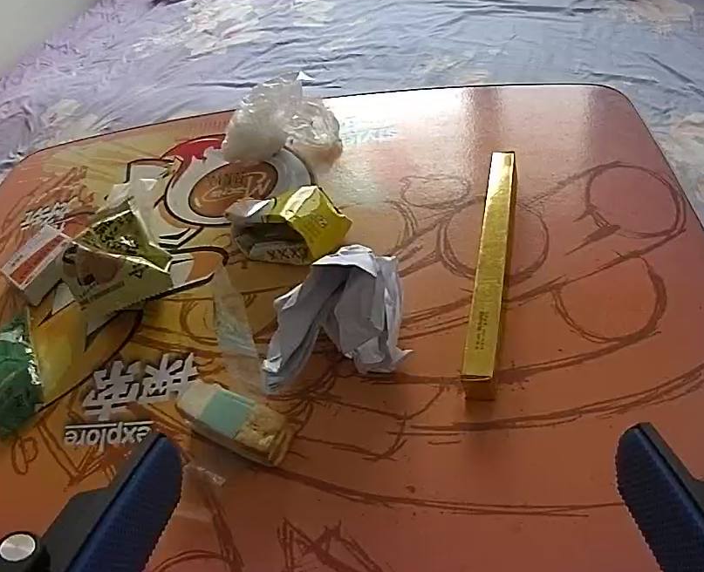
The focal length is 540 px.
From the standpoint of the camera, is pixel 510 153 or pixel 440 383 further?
pixel 510 153

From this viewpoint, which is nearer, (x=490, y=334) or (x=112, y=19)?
(x=490, y=334)

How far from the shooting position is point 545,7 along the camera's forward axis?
1.04 meters

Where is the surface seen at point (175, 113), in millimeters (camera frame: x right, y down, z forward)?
(-329, -313, 916)

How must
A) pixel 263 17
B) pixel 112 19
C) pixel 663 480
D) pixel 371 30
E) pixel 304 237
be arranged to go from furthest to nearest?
pixel 112 19 > pixel 263 17 > pixel 371 30 > pixel 304 237 > pixel 663 480

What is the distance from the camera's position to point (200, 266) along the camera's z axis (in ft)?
1.00

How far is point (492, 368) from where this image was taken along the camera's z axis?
207mm

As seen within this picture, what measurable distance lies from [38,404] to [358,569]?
19.1 centimetres

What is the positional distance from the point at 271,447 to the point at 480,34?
1.01 m

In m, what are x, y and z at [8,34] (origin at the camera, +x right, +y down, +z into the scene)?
(-1.071, -0.752, 1.259)

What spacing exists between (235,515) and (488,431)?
0.11 meters

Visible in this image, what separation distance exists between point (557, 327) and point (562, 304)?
0.01m

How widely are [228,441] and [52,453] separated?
0.351 ft

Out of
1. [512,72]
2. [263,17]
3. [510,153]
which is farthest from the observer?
[263,17]

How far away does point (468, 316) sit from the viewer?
247 mm

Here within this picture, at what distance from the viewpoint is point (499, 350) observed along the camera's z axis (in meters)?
0.23

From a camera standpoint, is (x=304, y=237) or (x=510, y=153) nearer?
(x=304, y=237)

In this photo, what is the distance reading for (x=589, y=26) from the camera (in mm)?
966

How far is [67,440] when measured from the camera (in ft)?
0.78

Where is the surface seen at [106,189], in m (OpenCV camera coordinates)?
(-0.192, -0.074, 0.383)

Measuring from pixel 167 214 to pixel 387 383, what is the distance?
0.20 meters

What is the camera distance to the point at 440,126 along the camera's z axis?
0.36m

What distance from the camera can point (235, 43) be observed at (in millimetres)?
1125
